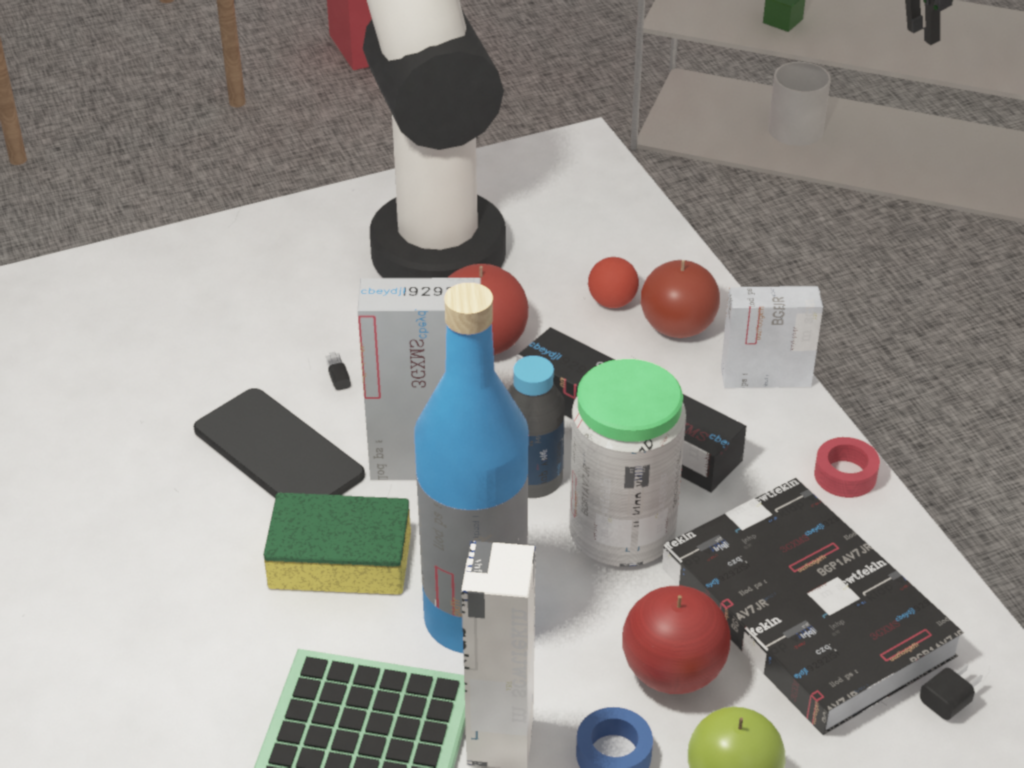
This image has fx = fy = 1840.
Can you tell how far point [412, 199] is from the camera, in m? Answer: 1.58 meters
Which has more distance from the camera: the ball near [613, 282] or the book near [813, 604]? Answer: the ball
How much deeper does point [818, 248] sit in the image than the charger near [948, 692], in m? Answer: 1.57 meters
